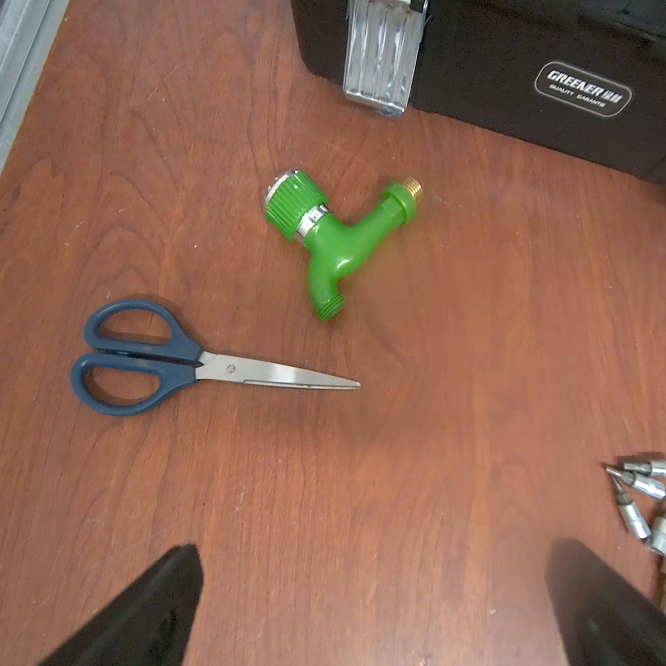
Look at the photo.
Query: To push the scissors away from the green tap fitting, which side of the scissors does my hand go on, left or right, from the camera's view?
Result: right
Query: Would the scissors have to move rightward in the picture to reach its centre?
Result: yes
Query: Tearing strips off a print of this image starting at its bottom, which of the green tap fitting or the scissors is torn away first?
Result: the scissors
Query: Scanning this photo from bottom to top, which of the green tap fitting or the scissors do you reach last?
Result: the green tap fitting
